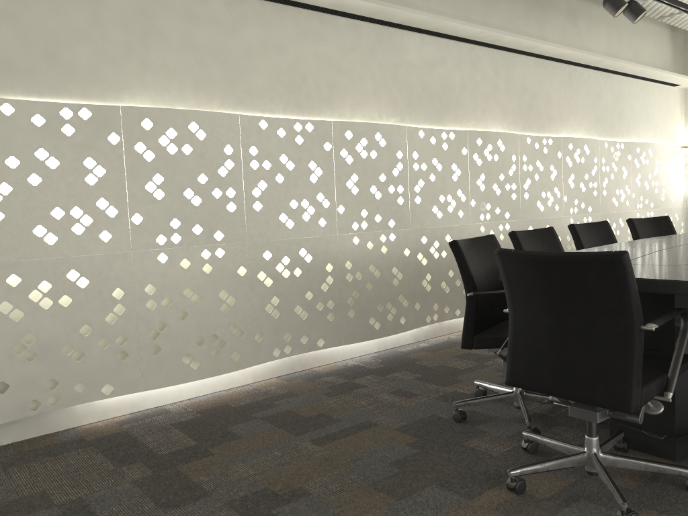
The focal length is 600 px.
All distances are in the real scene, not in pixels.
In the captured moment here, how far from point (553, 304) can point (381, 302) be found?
6.45 feet

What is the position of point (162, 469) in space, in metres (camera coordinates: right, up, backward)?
(-0.65, -0.76, -2.14)

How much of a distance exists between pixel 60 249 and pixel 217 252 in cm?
77

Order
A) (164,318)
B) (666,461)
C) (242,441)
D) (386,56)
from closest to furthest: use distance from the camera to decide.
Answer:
(666,461), (242,441), (164,318), (386,56)

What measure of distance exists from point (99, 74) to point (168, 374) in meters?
1.40

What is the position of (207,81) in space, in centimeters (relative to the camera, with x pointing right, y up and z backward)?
(-68, 88, -297)

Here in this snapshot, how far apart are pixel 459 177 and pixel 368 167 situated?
0.83m

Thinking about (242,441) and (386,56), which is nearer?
(242,441)

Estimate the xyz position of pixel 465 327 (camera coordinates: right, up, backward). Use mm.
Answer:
(494, -282, -2413)

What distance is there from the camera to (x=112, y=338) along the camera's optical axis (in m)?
2.67

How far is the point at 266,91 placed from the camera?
3189 millimetres

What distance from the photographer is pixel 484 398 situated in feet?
8.17

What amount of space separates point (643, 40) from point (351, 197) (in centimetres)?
412

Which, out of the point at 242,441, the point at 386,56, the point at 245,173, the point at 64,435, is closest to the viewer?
the point at 242,441

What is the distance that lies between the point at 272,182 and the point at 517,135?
2216mm

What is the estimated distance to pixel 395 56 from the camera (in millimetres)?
3768

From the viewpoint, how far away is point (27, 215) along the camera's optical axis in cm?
243

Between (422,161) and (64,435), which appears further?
(422,161)

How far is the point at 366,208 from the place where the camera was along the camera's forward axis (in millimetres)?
3594

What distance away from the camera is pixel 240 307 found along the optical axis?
3065 millimetres

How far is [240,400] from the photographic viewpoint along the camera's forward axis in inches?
114

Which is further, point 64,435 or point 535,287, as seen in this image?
point 64,435

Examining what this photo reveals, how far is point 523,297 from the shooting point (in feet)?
6.03
